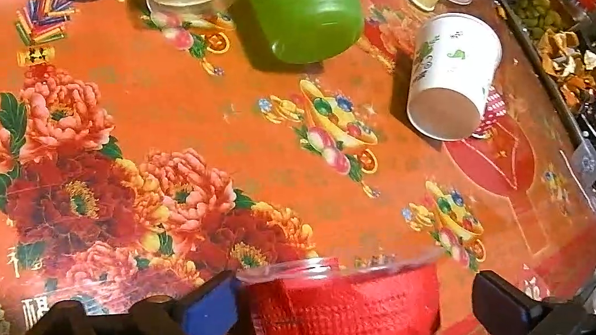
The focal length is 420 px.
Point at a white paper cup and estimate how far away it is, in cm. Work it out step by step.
Position in the image: (458, 50)
Edges: (412, 71), (491, 82)
Apparent size = √((491 − 412)² + (82 − 71)²) = 80 px
Actual size ≈ 5.5 cm
Distance = focal length × actual size / apparent size = 420 × 5.5 / 80 = 28.9 cm
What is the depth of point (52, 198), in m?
0.129
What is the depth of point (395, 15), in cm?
35.6
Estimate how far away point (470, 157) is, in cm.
33.0
